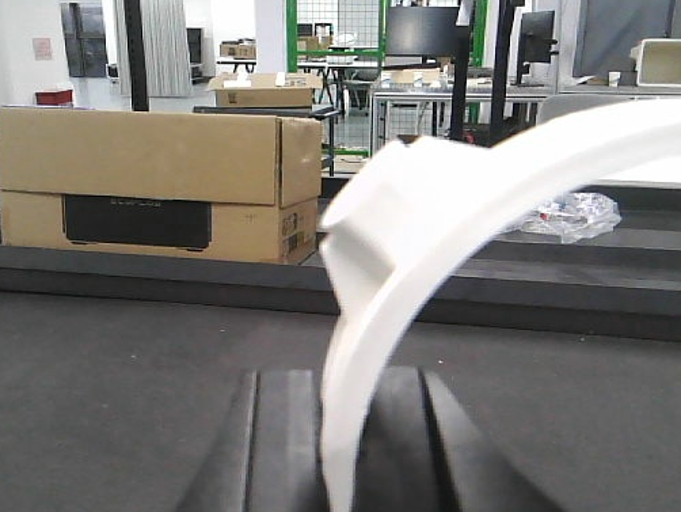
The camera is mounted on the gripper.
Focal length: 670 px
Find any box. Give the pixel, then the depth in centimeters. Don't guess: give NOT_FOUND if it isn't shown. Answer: x=148, y=184, 104.8 cm
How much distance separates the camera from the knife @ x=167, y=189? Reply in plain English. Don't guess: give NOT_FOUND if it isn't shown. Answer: NOT_FOUND
